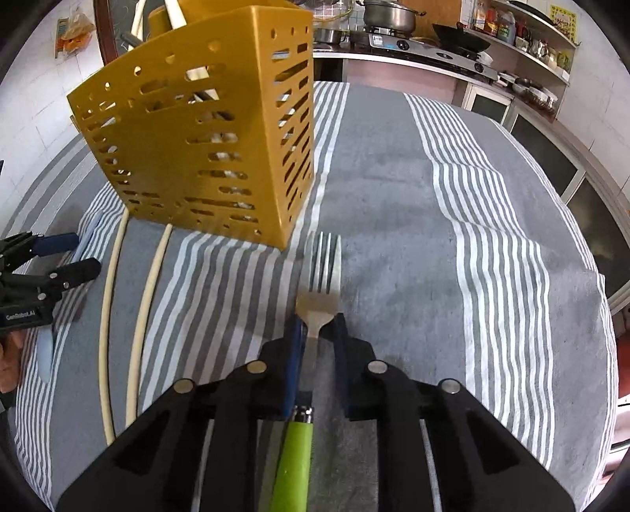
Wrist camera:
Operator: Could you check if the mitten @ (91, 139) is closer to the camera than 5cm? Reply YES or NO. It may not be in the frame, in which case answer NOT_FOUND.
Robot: NOT_FOUND
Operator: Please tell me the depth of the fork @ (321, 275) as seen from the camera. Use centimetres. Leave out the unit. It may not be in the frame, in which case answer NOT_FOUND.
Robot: 13.5
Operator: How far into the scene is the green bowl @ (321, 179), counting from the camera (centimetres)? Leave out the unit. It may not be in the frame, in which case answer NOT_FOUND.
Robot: NOT_FOUND
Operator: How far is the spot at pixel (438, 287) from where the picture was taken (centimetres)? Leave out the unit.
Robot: 13.2
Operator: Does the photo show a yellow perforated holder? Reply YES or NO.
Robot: YES
